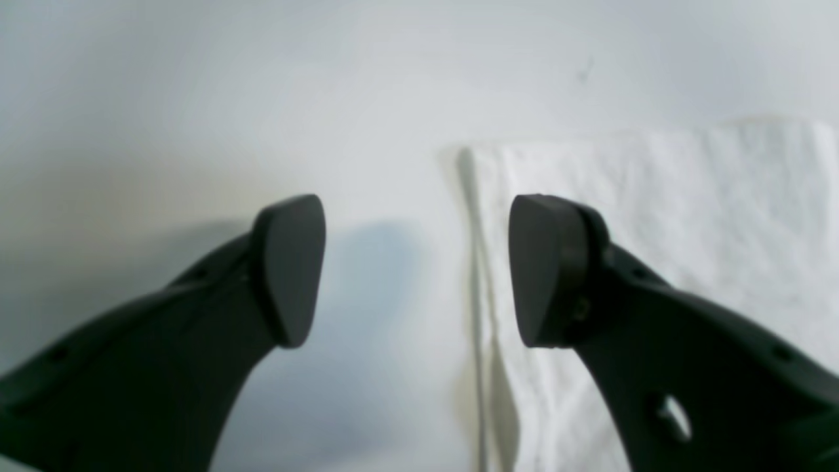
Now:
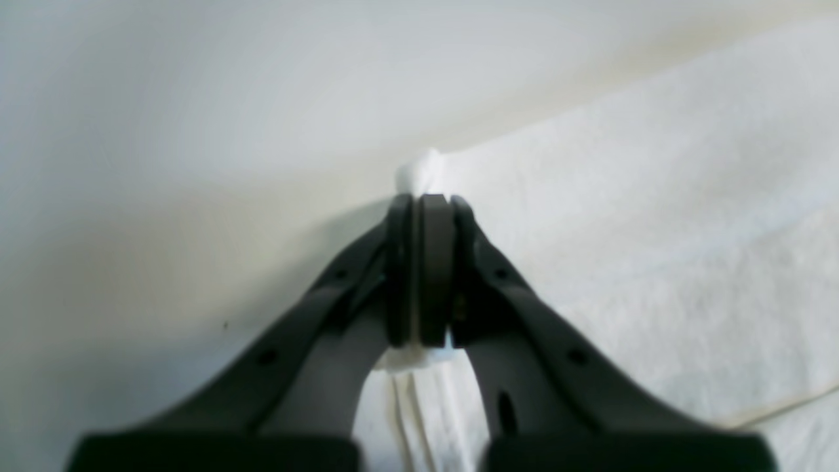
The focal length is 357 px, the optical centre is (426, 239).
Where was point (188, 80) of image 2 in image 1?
[243, 172]
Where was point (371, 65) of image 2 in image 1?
[468, 200]
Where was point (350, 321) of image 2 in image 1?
on the gripper
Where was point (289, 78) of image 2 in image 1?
[369, 195]
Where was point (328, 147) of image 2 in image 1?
[406, 288]
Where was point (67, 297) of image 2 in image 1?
hidden
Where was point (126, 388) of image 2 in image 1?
out of view
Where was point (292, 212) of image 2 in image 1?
[352, 359]
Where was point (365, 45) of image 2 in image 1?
[464, 176]
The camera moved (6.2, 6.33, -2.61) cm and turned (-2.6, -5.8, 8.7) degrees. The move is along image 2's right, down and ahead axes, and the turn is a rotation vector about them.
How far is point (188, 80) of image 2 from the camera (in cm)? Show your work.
Match in image 1: (243, 172)
Lens distortion: small
Without the rotation = (243, 172) rotated by (2.6, 5.8, -8.7) degrees = (276, 183)
Disparity in y = 183 − 80 = 103 px
Pixels from centre = 183 − 239 = -56 px
Depth = (focal length × move down − pixels from centre × move ahead) / disparity = (357 × 6.33 − (-56) × (-2.61)) / 103 = (2259.81 − 146.16) / 103 = 2113.65 / 103 = 20.5 cm
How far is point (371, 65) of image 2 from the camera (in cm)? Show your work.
Match in image 1: (468, 200)
Lens distortion: small
Without the rotation = (468, 200) rotated by (2.6, 5.8, -8.7) degrees = (498, 174)
Disparity in x = 498 − 371 = 127 px
Pixels from centre = 498 − 426 = 72 px
Depth = (focal length × move right − pixels from centre × move ahead) / disparity = (357 × 6.2 − 72 × (-2.61)) / 127 = (2213.4 − (-187.92)) / 127 = 2401.32 / 127 = 18.9 cm
